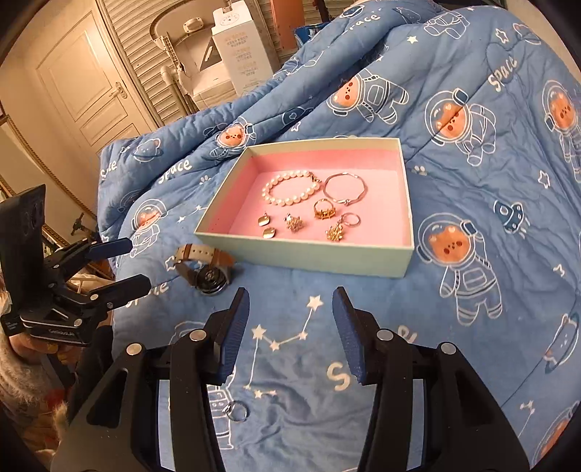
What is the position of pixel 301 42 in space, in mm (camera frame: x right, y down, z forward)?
(28, -475, 397)

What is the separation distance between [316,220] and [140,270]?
242mm

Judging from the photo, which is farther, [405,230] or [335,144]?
[335,144]

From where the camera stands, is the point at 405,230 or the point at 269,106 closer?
the point at 405,230

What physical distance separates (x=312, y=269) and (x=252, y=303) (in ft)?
0.211

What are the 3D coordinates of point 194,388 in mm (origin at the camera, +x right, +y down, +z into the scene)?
(-28, 44, 49)

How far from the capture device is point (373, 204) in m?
0.234

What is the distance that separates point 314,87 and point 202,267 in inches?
11.60

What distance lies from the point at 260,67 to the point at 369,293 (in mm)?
580

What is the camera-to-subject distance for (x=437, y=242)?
0.184m

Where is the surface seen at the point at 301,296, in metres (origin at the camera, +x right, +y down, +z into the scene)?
(0.009, 0.053, 0.193)

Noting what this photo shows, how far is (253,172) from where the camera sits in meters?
0.307

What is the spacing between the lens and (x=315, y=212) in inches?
9.49

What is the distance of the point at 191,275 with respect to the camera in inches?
8.81

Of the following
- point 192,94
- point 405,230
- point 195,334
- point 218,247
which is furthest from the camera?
point 192,94

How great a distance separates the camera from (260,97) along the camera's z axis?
1.129ft

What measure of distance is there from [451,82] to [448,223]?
7.02 inches

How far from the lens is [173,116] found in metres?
1.170

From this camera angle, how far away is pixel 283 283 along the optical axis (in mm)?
206

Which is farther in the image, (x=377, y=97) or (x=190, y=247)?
(x=377, y=97)

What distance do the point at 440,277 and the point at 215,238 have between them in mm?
209

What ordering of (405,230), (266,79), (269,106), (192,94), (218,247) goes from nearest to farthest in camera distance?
1. (405,230)
2. (218,247)
3. (269,106)
4. (266,79)
5. (192,94)

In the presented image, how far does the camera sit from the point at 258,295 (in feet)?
0.671
